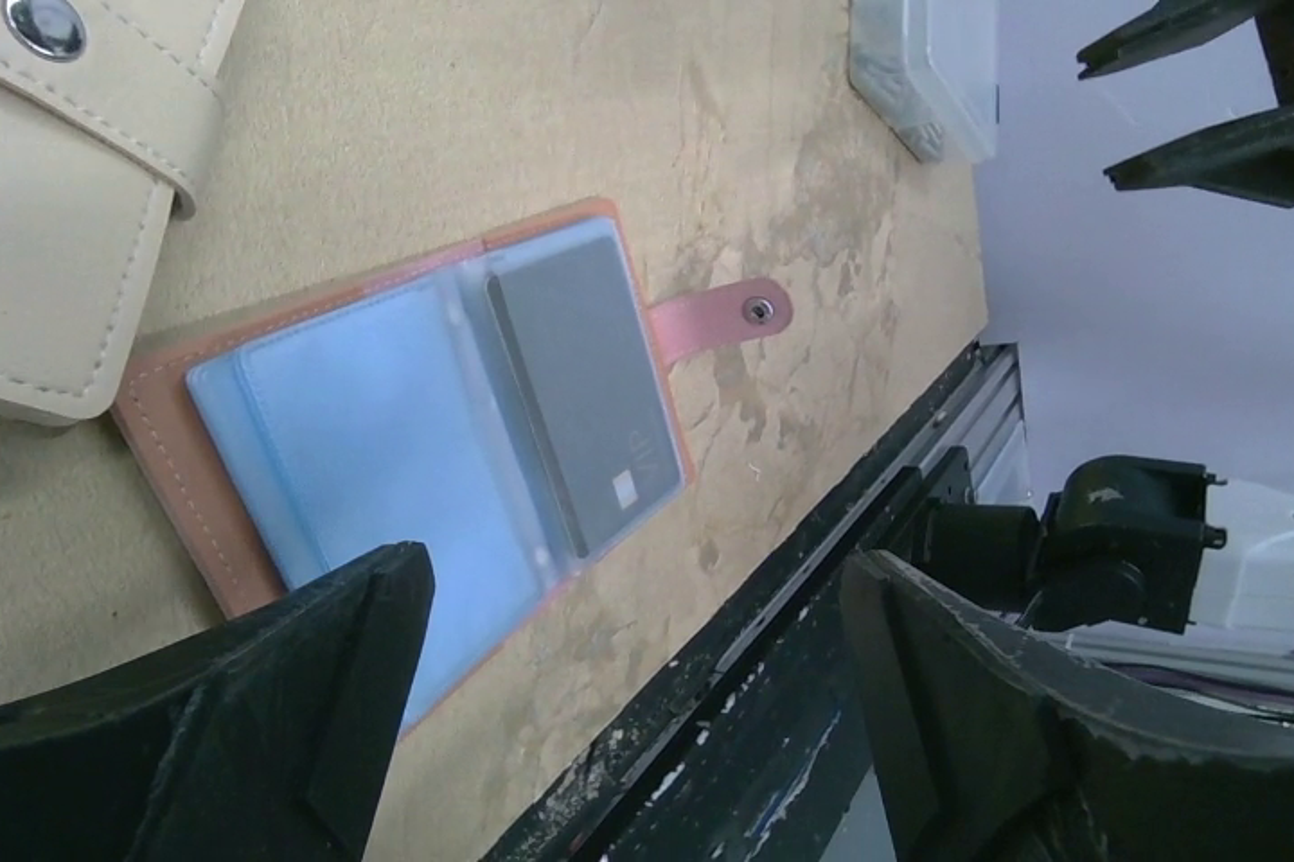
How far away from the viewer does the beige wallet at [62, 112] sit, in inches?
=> About 4.4 inches
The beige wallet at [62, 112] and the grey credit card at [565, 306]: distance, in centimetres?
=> About 12.8 centimetres
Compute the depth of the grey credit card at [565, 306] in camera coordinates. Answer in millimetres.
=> About 226 millimetres
